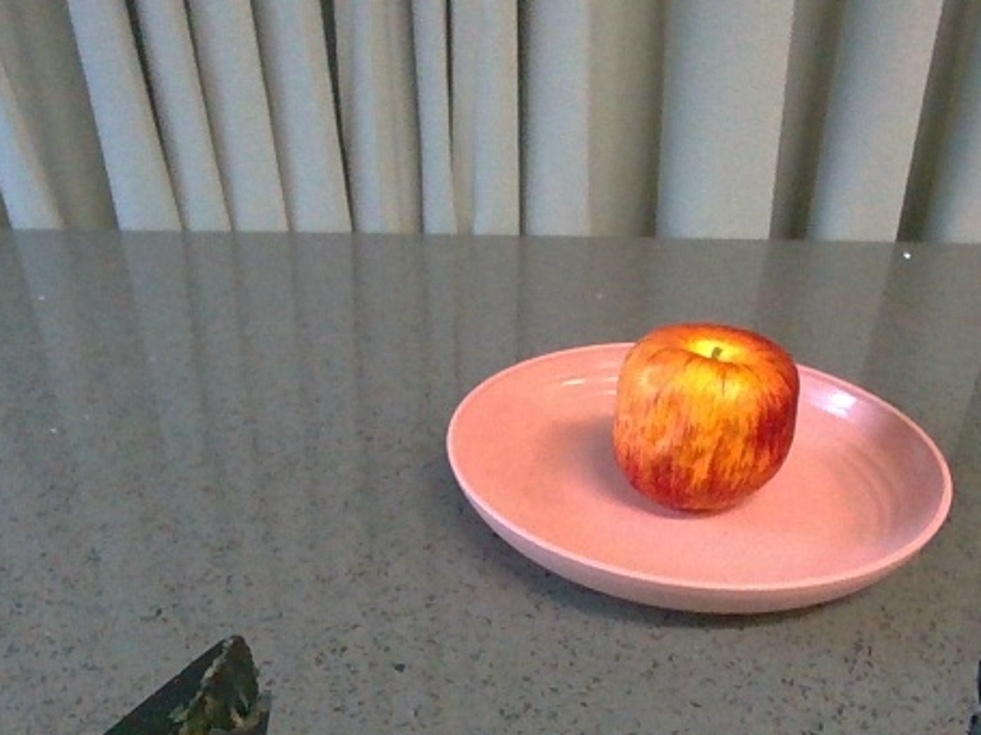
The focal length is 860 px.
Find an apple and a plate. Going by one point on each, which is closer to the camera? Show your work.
Apple: pixel (706, 412), depth ≈ 29.8 cm
Plate: pixel (859, 498), depth ≈ 34.2 cm
Comparison: 29.8 < 34.2
Closer: apple
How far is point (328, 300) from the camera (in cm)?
56.8
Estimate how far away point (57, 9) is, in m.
0.64
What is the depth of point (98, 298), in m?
0.57
